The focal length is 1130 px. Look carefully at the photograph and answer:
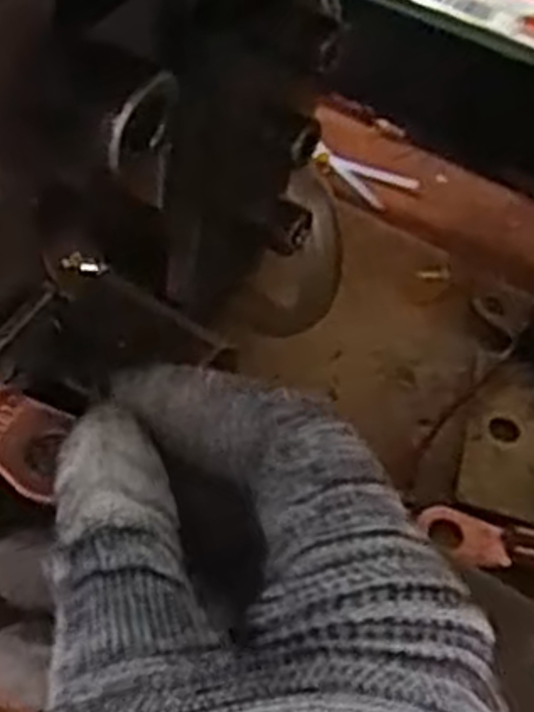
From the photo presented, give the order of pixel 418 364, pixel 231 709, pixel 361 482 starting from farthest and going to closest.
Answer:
pixel 418 364 → pixel 361 482 → pixel 231 709

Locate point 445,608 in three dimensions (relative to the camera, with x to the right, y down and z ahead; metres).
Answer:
(0.026, 0.037, 0.175)

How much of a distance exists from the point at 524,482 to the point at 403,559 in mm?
204

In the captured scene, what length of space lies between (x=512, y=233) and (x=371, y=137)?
0.074 metres

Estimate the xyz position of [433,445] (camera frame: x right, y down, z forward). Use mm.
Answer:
(53, 28, 376)

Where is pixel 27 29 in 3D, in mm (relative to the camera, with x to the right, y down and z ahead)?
(-29, -40, 132)

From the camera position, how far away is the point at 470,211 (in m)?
0.477

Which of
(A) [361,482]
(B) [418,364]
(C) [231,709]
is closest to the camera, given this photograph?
(C) [231,709]

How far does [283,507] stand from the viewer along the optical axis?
0.632ft

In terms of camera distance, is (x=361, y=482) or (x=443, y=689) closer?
(x=443, y=689)

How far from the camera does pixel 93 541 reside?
18.6 cm

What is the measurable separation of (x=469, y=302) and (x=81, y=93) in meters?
0.286

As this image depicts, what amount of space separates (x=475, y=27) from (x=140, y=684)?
1.169 ft

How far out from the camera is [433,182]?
48.2 cm

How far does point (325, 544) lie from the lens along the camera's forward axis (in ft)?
0.605

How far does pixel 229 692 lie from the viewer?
0.547 feet

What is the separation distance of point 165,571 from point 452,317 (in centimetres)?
24.6

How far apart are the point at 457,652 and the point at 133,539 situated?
0.053 metres

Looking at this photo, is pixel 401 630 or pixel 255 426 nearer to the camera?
pixel 401 630

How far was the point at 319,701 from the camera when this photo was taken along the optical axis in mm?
165

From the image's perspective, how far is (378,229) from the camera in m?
0.439

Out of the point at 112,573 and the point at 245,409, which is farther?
the point at 245,409

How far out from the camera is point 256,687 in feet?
0.548
